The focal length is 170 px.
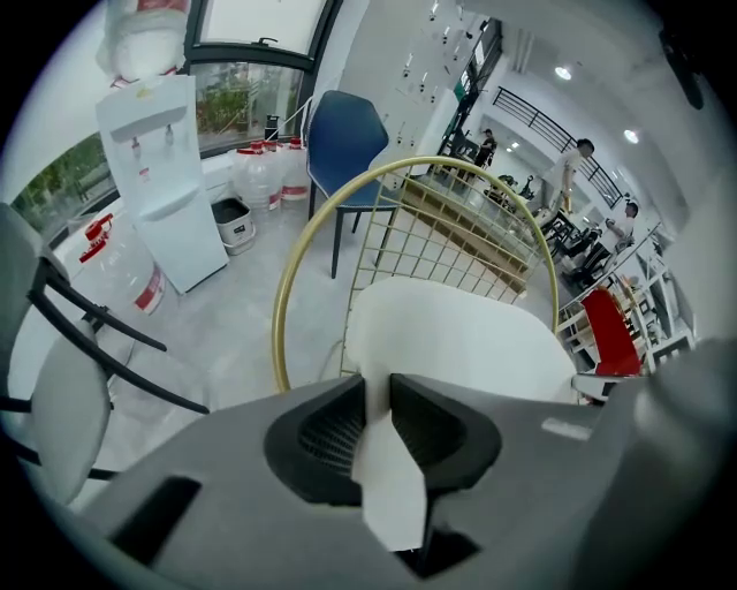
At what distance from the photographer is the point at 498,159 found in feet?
11.733

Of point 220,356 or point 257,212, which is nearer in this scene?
point 220,356

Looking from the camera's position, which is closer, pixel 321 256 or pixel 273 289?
pixel 273 289

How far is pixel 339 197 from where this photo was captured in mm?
173

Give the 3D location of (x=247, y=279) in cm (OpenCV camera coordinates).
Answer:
(-62.8, -6.7, 75.6)

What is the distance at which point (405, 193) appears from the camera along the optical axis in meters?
1.793

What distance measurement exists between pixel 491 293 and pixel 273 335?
167.5cm

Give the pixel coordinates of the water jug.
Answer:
[122,273]

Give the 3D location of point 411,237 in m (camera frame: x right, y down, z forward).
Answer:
(0.333, -0.476, 1.451)

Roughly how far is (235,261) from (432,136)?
213.4cm

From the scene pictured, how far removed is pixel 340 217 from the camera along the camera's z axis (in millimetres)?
670

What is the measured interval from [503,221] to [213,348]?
3.475 meters

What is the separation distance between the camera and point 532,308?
1.534 meters

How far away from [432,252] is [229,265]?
143.4cm

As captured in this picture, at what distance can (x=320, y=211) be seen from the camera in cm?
17.0

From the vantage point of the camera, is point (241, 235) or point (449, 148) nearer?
point (241, 235)

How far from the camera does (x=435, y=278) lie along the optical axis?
1.237 meters

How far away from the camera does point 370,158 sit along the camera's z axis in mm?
838
